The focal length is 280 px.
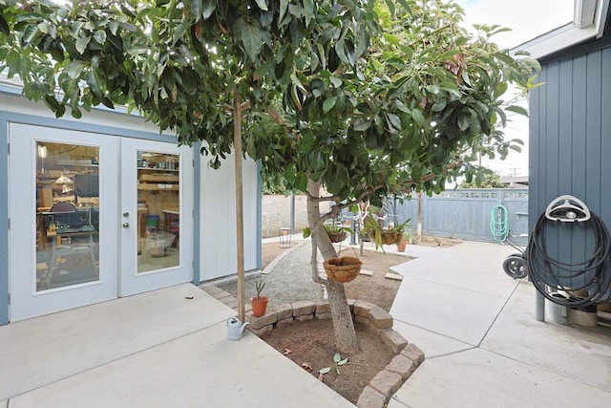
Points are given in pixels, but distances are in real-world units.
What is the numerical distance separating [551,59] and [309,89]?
106 inches

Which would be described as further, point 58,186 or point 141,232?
point 141,232

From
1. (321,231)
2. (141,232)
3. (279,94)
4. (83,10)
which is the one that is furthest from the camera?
(141,232)

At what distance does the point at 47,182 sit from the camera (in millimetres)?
2762

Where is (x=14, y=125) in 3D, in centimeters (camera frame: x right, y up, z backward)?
(-268, 72, -255)

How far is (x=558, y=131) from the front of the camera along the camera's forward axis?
2516mm

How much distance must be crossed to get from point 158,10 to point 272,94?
0.70m

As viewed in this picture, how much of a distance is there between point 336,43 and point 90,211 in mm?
3246

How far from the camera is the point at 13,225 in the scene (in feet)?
8.39

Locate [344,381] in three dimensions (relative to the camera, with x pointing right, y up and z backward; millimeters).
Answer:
(244, -1119, -1741)

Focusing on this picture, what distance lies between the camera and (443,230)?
8234mm

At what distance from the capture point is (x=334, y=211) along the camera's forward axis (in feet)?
6.57

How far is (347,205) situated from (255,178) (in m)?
2.52

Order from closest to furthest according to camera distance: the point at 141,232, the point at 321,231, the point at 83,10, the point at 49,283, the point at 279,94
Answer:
the point at 83,10, the point at 279,94, the point at 321,231, the point at 49,283, the point at 141,232

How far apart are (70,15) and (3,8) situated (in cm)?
18

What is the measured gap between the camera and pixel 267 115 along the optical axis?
199 cm

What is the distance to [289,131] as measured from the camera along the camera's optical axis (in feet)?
6.34

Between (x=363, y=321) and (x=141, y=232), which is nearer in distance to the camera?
(x=363, y=321)

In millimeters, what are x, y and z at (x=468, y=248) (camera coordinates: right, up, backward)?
(3843, -1059, -6523)

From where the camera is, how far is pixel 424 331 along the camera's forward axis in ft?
8.30

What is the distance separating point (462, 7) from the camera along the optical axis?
1657 millimetres

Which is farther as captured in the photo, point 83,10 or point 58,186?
point 58,186

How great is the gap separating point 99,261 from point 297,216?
6.52 meters
